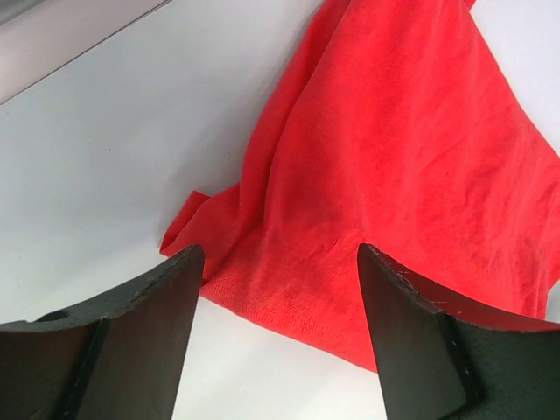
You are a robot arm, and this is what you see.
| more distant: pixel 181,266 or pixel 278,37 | pixel 278,37 |
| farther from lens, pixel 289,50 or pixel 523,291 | pixel 523,291 |
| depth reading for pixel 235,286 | 7 inches |
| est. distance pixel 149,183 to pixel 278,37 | 4 inches |
